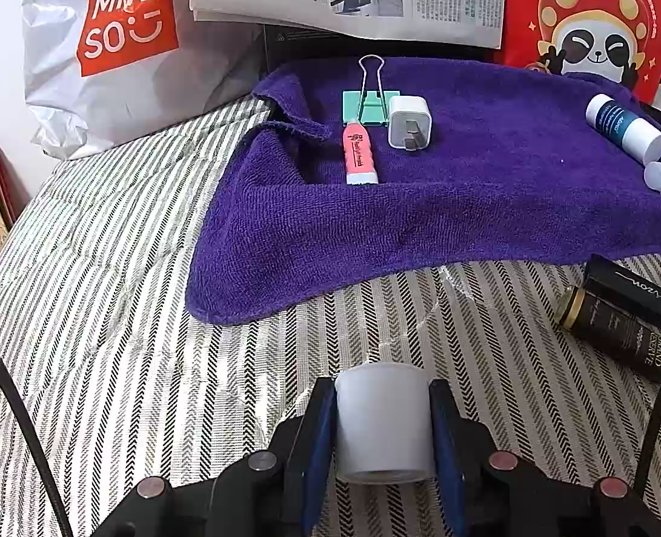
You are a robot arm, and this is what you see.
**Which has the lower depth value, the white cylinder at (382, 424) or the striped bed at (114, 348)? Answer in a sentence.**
The white cylinder is nearer.

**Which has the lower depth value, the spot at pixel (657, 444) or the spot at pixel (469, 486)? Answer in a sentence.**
The spot at pixel (469, 486) is nearer.

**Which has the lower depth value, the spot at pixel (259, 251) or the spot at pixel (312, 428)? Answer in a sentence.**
The spot at pixel (312, 428) is nearer.

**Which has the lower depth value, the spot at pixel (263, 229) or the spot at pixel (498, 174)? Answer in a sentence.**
The spot at pixel (263, 229) is nearer.

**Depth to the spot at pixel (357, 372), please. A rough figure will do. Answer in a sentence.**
That's 4 in.

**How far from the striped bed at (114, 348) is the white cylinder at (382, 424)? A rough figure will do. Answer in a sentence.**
I get 5 in.

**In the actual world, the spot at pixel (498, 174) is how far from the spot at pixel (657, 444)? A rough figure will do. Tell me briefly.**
Close to 7 in.

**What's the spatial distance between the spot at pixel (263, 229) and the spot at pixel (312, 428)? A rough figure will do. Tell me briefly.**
Around 3 in, point to point.

